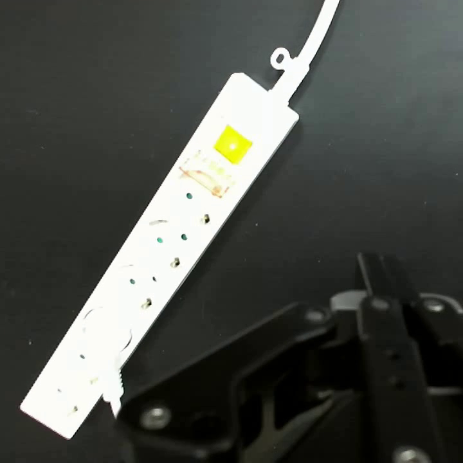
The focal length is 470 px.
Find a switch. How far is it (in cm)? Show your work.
Pixel: (233, 145)
Edges: (219, 136), (244, 154)
Size in the image = sqrt((244 - 219)**2 + (154 - 136)**2) = 31 px
Real size ~ 2.0 cm
Depth = focal length * real size / size in the image = 470 * 2.0 / 31 = 30.3 cm
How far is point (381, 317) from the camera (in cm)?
12.2
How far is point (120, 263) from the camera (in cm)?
35.1
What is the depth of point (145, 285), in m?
0.356
